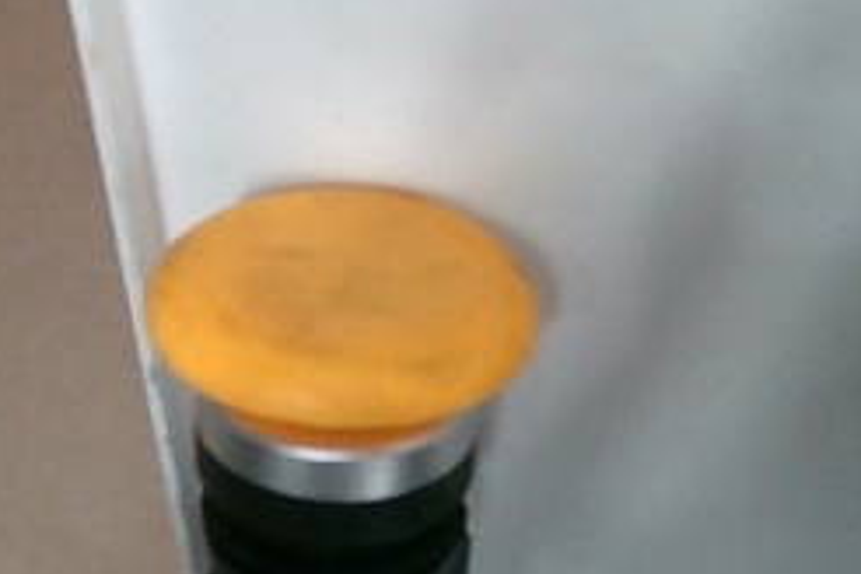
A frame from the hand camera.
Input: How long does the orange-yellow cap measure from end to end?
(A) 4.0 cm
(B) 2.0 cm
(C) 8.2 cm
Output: A
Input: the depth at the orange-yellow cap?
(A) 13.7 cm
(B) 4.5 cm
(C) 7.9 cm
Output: A
